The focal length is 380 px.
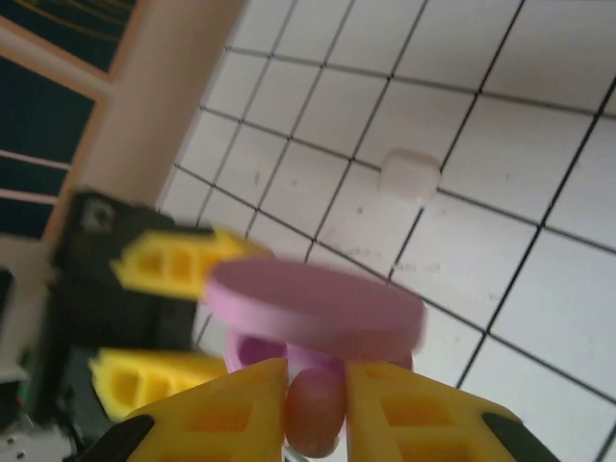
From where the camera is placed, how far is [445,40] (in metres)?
0.392

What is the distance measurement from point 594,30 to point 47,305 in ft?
1.418

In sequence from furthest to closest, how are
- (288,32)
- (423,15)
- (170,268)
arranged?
(288,32) > (423,15) > (170,268)

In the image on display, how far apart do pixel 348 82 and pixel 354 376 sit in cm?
42.9

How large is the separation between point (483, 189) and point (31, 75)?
572mm

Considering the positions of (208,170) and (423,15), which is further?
(208,170)

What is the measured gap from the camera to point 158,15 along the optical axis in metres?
0.579

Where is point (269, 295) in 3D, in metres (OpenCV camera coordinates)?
(-0.009, 0.014, 0.091)

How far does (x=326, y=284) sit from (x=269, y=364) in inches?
1.06

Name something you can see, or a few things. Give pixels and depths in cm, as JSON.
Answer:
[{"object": "pink earbud", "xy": [315, 414], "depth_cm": 7.9}, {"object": "case", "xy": [318, 304], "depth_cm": 8.9}]

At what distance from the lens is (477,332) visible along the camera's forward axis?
1.062ft

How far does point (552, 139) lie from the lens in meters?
0.320

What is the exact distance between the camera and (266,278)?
9.9 centimetres

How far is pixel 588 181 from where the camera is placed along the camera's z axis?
0.300 meters

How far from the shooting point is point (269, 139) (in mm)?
503

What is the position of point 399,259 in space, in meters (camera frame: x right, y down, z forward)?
(0.091, 0.024, 0.375)

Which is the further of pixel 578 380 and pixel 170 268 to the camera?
pixel 578 380

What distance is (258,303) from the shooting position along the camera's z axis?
87mm
